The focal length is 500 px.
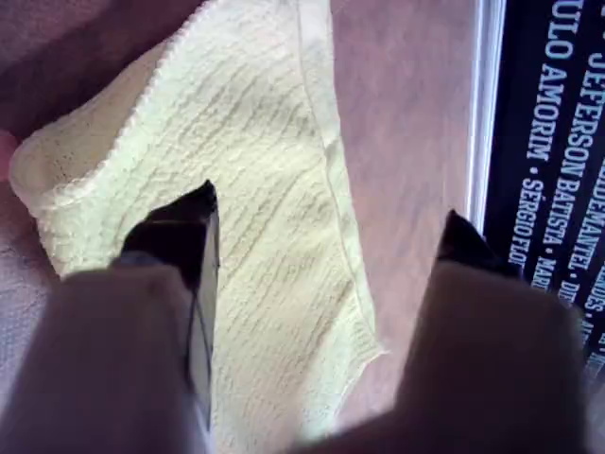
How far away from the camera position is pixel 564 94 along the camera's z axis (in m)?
0.575

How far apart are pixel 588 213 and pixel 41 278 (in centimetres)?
75.8

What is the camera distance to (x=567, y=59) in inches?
21.31

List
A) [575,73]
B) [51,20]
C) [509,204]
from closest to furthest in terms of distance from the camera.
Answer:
[51,20], [575,73], [509,204]

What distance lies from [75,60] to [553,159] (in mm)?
678

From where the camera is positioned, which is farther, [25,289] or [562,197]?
[562,197]

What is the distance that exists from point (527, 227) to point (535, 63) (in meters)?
0.299

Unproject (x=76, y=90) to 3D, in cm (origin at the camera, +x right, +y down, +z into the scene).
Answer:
(-4.9, -3.4, 11.7)

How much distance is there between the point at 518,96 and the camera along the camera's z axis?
0.604m

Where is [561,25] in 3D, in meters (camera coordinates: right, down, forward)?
(0.291, -0.219, 0.515)

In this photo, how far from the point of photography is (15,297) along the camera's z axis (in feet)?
0.388

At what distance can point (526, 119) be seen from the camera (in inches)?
24.64

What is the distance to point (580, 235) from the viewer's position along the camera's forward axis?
74.0 cm

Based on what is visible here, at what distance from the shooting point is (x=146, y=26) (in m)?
0.130

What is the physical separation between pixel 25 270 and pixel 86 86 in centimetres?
4.7

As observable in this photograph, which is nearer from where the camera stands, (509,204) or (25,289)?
(25,289)

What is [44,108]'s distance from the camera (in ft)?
0.365

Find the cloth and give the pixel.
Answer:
(264, 218)
